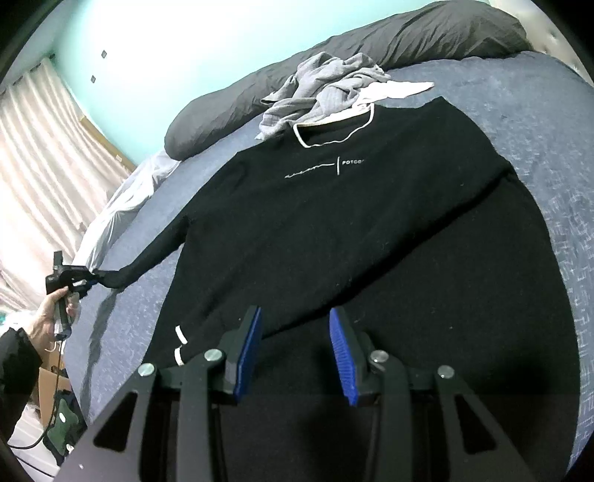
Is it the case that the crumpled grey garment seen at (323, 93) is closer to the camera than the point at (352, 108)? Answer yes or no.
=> no
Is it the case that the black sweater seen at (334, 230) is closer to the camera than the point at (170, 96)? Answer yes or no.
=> yes
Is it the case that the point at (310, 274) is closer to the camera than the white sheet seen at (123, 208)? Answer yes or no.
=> yes
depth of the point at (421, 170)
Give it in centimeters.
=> approximately 19.3 cm
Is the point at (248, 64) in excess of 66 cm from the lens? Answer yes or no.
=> yes
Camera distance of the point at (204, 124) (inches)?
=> approximately 35.1 in
